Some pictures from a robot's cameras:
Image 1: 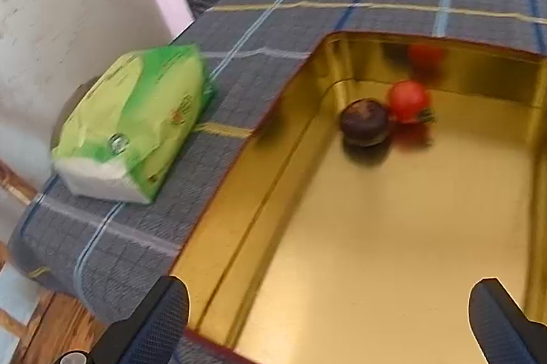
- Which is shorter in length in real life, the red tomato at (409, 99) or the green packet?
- the red tomato
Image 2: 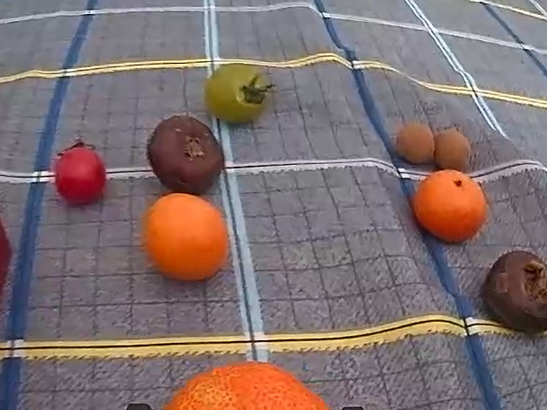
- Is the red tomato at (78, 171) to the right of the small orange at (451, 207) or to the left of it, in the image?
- left
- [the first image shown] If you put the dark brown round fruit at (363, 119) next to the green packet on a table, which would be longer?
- the green packet
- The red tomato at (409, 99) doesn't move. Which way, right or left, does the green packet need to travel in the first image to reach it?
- right
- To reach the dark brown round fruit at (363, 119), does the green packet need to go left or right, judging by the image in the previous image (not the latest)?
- right
